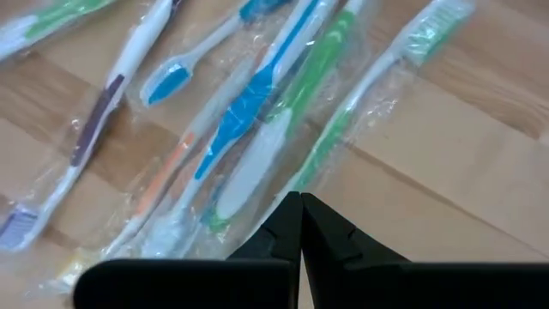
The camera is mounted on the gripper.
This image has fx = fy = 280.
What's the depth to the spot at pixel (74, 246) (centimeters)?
~16.9 centimeters
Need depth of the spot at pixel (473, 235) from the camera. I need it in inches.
~5.3 inches
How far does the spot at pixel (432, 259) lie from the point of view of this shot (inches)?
~5.5 inches
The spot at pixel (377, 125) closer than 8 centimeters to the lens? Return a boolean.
False
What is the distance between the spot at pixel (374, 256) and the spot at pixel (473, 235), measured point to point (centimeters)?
~10.8 centimeters
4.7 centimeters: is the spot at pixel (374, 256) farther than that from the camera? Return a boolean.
True
